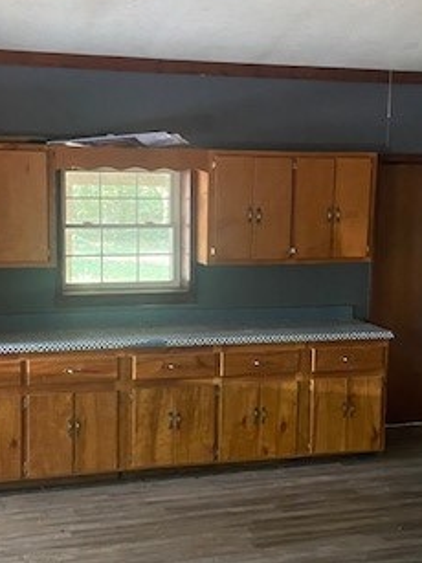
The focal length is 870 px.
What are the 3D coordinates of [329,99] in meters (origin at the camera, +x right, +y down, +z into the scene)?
(0.80, -1.24, 6.00)

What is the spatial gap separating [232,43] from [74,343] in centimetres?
208

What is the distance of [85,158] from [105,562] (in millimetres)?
2326

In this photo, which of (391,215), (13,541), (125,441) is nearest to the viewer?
(13,541)

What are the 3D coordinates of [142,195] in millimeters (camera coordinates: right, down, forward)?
(-452, -563, 5711)

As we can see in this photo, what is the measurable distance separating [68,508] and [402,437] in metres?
2.56

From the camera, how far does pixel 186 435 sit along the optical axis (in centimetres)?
524

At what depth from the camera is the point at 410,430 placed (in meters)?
6.35

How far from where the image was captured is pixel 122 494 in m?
4.98

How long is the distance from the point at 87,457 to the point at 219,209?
1706mm

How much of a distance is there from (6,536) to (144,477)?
42.4 inches

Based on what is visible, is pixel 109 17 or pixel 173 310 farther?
pixel 173 310

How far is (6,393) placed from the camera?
16.0 ft

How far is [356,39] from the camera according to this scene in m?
5.50

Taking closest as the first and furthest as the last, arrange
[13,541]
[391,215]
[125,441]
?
[13,541], [125,441], [391,215]

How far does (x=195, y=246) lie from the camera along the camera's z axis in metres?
5.67

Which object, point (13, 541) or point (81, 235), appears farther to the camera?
point (81, 235)

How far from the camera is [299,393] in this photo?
5.46 m

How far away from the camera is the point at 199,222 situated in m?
5.59

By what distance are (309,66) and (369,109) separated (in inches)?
21.9

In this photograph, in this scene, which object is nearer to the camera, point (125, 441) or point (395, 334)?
point (125, 441)

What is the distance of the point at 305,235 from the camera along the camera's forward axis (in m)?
5.61

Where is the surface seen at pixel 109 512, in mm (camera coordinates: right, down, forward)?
(-556, 1262, 4709)
